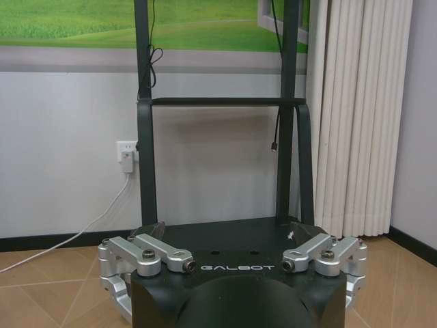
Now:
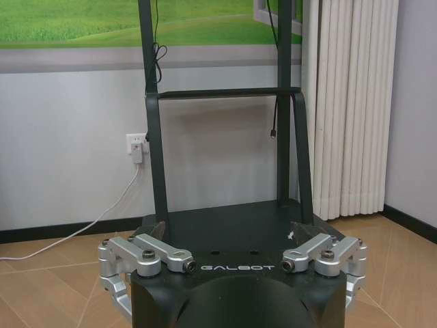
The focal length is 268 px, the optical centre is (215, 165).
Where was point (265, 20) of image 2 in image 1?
[270, 27]
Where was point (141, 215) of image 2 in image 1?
[128, 228]
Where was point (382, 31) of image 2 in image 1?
[393, 42]
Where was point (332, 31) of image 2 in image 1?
[341, 40]
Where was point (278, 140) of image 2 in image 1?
[280, 153]
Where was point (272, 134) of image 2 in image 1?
[273, 147]
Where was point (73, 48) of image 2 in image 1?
[63, 48]
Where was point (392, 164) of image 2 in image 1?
[400, 183]
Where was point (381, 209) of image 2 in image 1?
[386, 231]
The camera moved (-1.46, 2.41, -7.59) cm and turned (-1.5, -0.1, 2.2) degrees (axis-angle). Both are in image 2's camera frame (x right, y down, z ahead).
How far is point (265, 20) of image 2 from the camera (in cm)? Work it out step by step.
Same point in image 1: (270, 27)
Lens distortion: small
Without the rotation = (270, 27) rotated by (1.5, 0.1, -2.2) degrees = (266, 16)
Parallax in y = 16 - 20 = -4 px, too small to triangulate
Depth by eye ≈ 111.5 cm
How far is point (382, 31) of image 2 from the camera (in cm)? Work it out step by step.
Same point in image 1: (393, 42)
Lens distortion: small
Without the rotation = (393, 42) rotated by (1.5, 0.1, -2.2) degrees = (391, 26)
Parallax in x = 391 - 382 = 9 px, too small to triangulate
Depth by eye ≈ 105.0 cm
